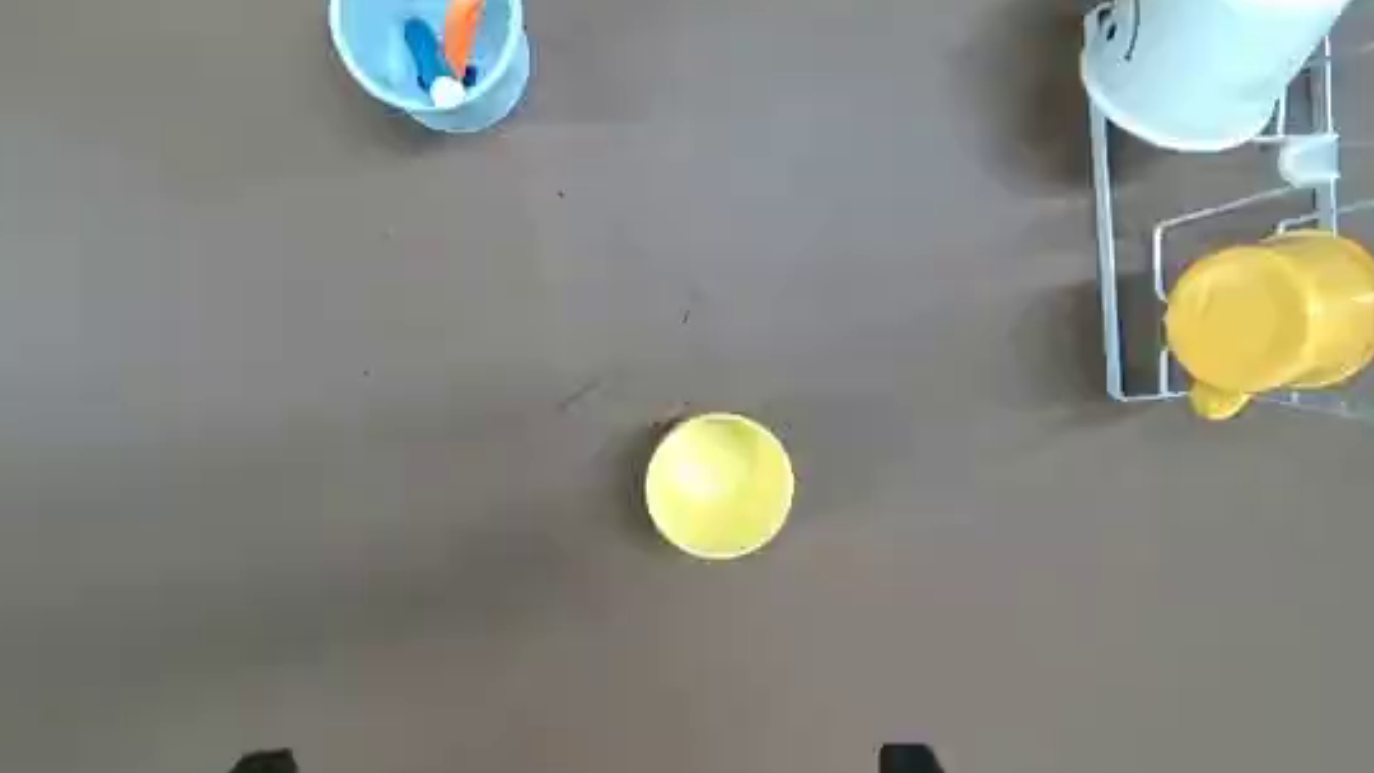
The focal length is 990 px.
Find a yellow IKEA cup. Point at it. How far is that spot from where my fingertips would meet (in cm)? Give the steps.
Where the fingertips would meet: at (598, 751), depth ≈ 15.6 cm
Yellow IKEA cup: at (1291, 311), depth ≈ 41.9 cm
Ahead = object depth - fingertip depth = 41.9 - 15.6 = 26.3 cm
Right of the fingertips ≈ 28.2 cm
Down from the fingertips ≈ -9.5 cm
Distance = √(ahead² + right² + down²) = √(26.3² + 28.2² + (-9.5)²) = 39.7 cm
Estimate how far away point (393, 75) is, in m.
0.502
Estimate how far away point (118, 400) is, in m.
0.580
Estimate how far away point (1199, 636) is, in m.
0.605
